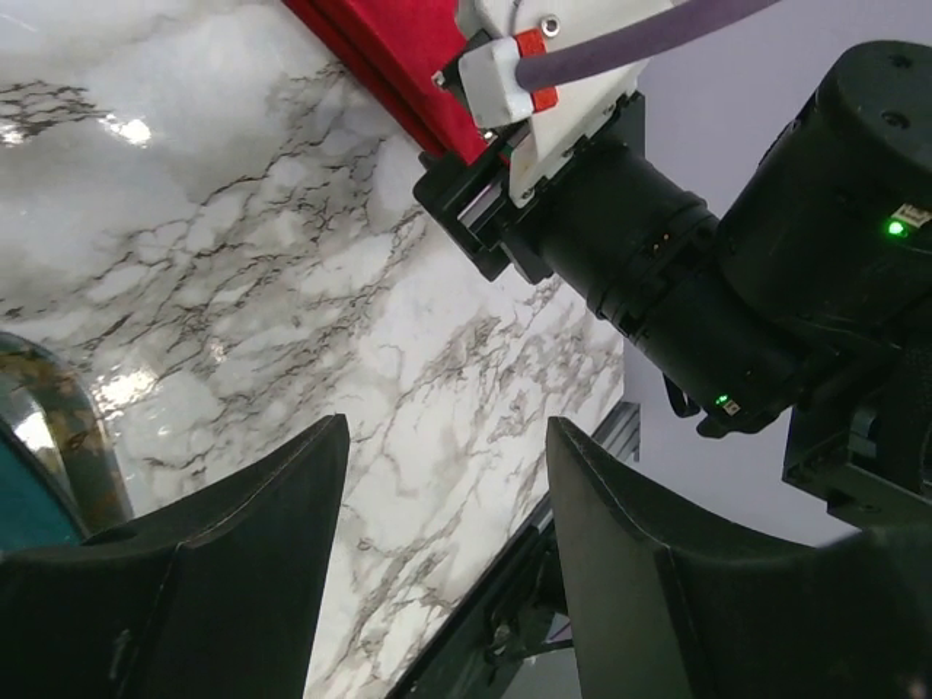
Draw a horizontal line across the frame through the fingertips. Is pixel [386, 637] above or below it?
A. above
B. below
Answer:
B
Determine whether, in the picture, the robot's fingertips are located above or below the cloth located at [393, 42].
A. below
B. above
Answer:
A
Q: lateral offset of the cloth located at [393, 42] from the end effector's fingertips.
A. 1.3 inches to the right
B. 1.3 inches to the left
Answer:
B
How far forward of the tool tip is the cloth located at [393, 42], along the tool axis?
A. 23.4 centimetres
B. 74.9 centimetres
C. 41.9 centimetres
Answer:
A
